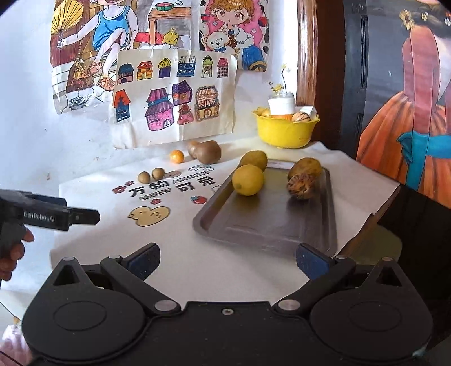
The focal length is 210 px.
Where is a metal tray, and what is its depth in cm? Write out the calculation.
Location: (271, 222)
Edge pixels: (211, 196), (335, 218)
Size in the image = sqrt((335 - 211)^2 + (218 - 196)^2) = 126 px
Actual size: about 20.7 cm
Distance from the camera = focal length * actual size / size in the image = 210 * 20.7 / 126 = 34.5 cm
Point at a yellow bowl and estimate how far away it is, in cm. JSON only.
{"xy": [286, 130], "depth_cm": 55.6}
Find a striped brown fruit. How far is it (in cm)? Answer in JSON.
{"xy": [301, 185], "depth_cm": 35.4}
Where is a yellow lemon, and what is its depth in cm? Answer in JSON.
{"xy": [248, 180], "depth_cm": 36.3}
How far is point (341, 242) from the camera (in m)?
0.270
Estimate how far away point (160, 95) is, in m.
0.490
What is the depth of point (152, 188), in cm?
41.4
